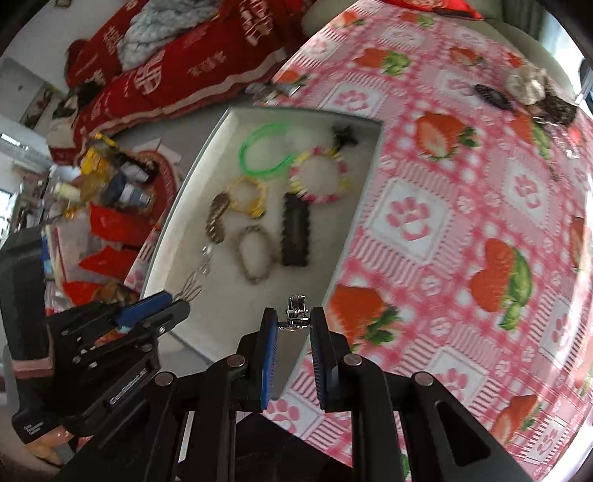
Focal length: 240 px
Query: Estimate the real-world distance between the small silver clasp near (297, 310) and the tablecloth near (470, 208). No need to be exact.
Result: 21 centimetres
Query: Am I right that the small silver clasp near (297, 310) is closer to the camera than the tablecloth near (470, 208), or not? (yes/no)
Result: Yes
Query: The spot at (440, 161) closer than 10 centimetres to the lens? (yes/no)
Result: No
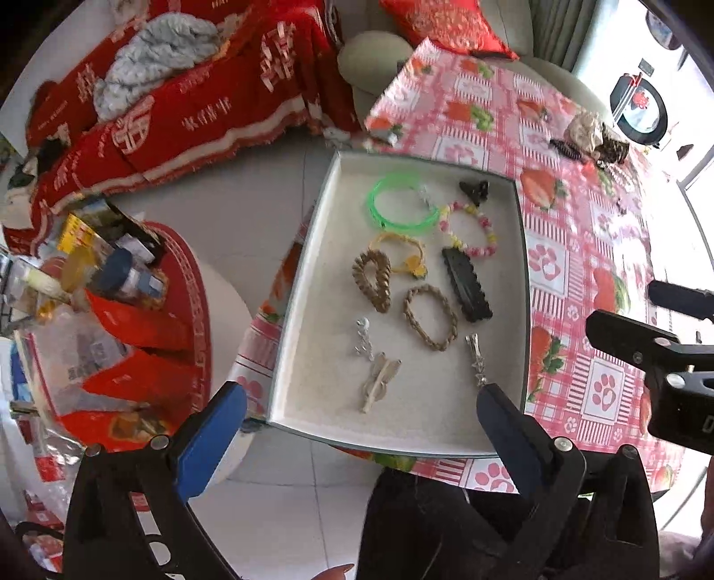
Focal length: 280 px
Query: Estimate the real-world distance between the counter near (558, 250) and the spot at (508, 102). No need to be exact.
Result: 34 centimetres
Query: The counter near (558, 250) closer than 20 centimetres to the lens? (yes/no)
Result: No
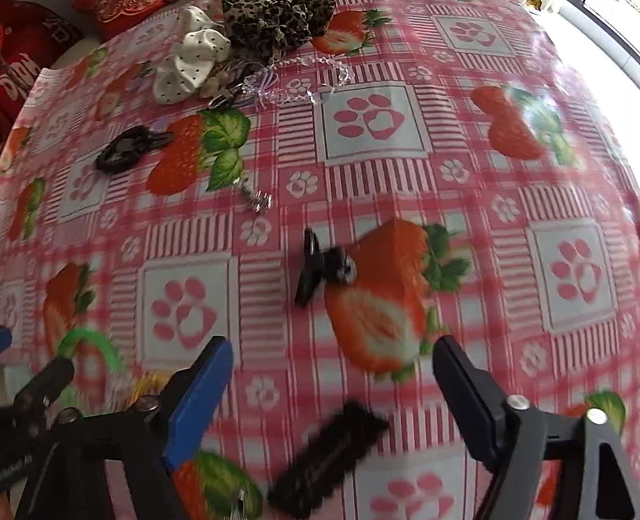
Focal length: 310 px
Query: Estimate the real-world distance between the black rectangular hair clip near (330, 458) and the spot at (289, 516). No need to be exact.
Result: 5 centimetres
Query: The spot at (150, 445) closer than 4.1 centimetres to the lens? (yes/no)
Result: No
